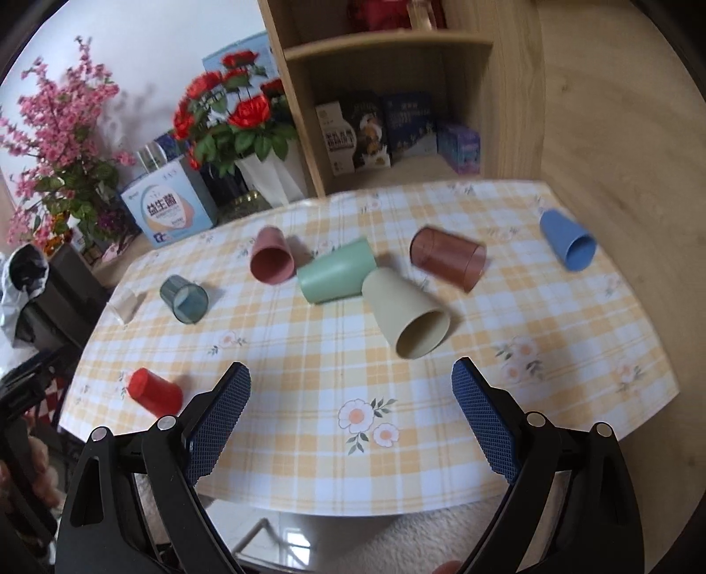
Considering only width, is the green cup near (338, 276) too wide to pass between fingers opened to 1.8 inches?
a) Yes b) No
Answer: a
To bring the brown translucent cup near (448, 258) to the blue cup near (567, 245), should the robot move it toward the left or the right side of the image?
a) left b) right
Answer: b
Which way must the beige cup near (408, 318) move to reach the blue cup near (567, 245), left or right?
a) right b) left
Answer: a
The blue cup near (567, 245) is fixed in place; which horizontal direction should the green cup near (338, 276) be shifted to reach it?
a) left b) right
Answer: b
